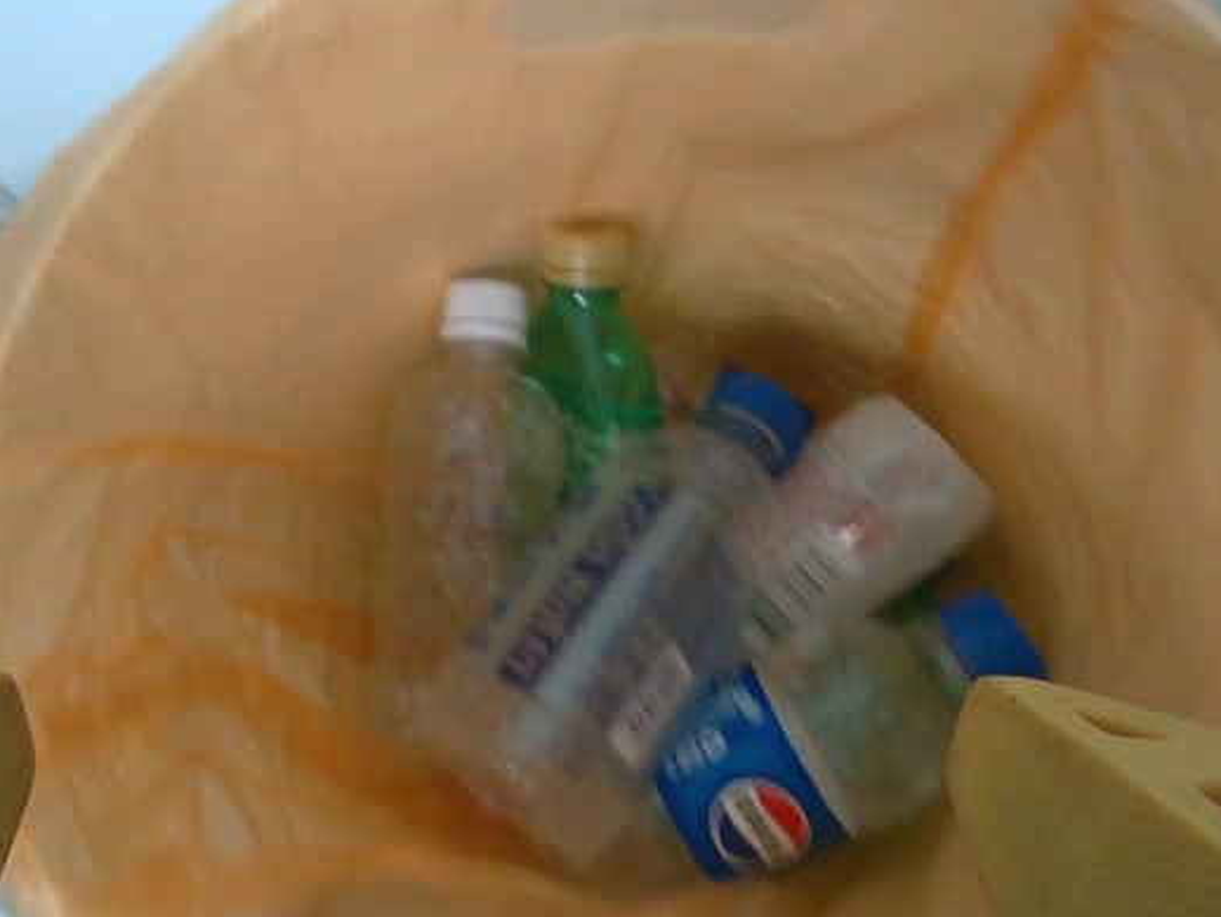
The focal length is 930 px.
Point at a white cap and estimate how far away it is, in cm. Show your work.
Pixel: (484, 309)
Edges: (446, 306), (526, 315)
Size in the image = √((526 - 446)² + (315 - 306)²) = 81 px
True size ≈ 2.9 cm
Distance = focal length × true size / size in the image = 930 × 2.9 / 81 = 33.3 cm
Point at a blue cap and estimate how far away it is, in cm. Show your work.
Pixel: (988, 640)
Edges: (959, 661), (1018, 628)
Size in the image = √((1018 - 959)² + (661 - 628)²) = 68 px
True size ≈ 2.0 cm
Distance = focal length × true size / size in the image = 930 × 2.0 / 68 = 27.4 cm
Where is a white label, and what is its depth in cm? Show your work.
Pixel: (663, 687)
Edges: (620, 755), (684, 659)
Size in the image = √((684 - 620)² + (755 - 659)²) = 115 px
True size ≈ 3.3 cm
Distance = focal length × true size / size in the image = 930 × 3.3 / 115 = 26.7 cm
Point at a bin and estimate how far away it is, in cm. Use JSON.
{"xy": [908, 130], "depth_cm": 24.0}
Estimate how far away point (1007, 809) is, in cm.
8.5
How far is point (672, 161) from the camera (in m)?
0.302
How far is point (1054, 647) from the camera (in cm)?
26.8
